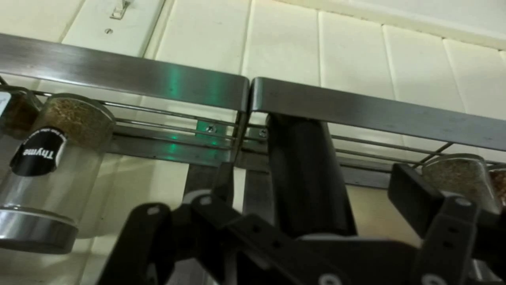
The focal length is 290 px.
Query: If the light switch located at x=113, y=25 were pushed sideways toward the image's middle, would it go right or left?
Result: right
Query: Copying the photo's arrangement of the light switch and the black cylinder located at x=313, y=209 onto a shelf, which side would the black cylinder located at x=313, y=209 occupy, right or left?
Result: right
Query: In a re-render with exponential distance fog, which would show stronger contrast, the black cylinder located at x=313, y=209 or the light switch?
Result: the black cylinder
